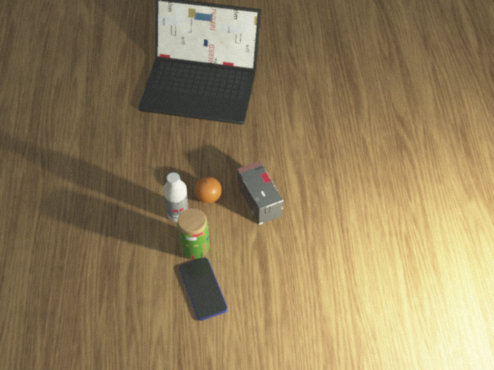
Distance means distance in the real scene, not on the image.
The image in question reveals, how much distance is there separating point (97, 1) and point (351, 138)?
94.6 centimetres

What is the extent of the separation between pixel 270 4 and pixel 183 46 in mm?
367

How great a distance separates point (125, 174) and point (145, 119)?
194 millimetres

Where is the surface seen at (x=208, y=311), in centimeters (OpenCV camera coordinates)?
(-8.9, 29.3, 174.1)

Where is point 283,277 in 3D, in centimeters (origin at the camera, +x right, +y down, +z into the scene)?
(8.8, 22.4, 180.2)

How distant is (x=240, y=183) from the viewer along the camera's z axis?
192.2 centimetres

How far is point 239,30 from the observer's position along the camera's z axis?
2132 mm

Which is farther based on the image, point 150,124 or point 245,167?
point 150,124

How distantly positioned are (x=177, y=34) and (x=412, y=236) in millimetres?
884

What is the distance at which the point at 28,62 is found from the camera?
2221 mm

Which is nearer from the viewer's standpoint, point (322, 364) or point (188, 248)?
point (322, 364)

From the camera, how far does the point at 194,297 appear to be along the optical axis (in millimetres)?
1762

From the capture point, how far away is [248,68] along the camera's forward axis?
218.6cm

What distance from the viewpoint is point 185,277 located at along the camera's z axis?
1793 millimetres

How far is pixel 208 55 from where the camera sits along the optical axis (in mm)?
2184

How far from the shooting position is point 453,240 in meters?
1.86

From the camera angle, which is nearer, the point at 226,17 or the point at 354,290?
the point at 354,290
